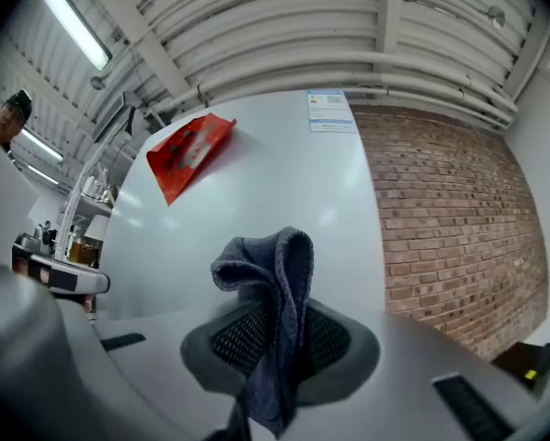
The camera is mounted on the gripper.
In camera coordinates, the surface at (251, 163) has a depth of 0.18 meters.
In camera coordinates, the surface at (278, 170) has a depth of 0.17 meters.
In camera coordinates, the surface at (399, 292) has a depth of 0.54 meters.
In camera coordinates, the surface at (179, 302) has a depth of 0.14 meters.
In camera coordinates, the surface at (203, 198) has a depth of 0.18 meters.
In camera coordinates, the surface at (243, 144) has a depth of 0.20 meters.
